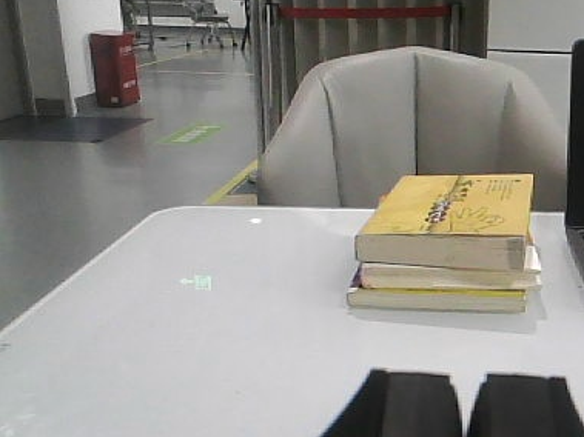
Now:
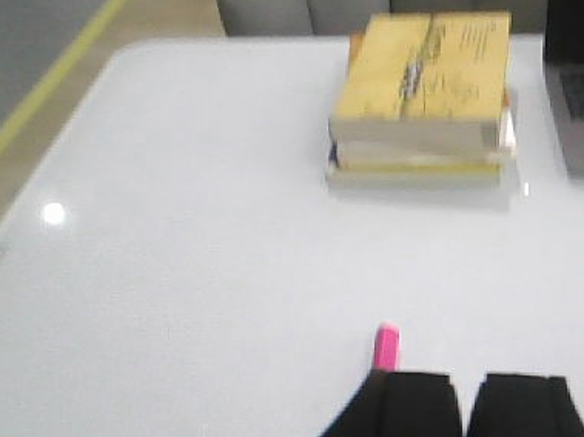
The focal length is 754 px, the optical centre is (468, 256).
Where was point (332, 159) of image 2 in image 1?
[355, 284]
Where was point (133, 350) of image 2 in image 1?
[121, 436]
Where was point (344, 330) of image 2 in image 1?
hidden
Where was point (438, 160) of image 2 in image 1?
[462, 284]
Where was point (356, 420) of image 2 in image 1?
on the gripper
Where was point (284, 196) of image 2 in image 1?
[302, 314]
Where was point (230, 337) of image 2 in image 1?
[229, 428]
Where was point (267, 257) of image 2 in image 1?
[278, 362]
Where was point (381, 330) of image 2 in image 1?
hidden
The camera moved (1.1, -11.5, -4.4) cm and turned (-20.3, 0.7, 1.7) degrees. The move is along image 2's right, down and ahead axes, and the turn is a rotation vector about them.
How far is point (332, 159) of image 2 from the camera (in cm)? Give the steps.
Match in image 1: (355, 284)
Lens distortion: small
Without the rotation = (355, 284) rotated by (20.3, -0.7, -1.7) degrees = (336, 12)
Parallax in y = 12 − 159 = -147 px
Pixels from centre = 12 − 256 = -244 px
Depth = (focal length × move down − pixels from centre × move ahead) ÷ parallax = (754 × (-11.5) − (-244) × (-4.4)) ÷ (-147) = (-8671 − 1073.6) ÷ (-147) = -9744.6 ÷ (-147) = 66.3 cm
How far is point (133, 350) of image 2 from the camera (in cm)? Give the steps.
Match in image 1: (121, 436)
Lens distortion: small
Without the rotation = (121, 436) rotated by (20.3, -0.7, -1.7) degrees = (119, 176)
Parallax in y = 176 − 350 = -174 px
Pixels from centre = 176 − 256 = -80 px
Depth = (focal length × move down − pixels from centre × move ahead) ÷ parallax = (754 × (-11.5) − (-80) × (-4.4)) ÷ (-174) = (-8671 − 352) ÷ (-174) = -9023 ÷ (-174) = 51.9 cm
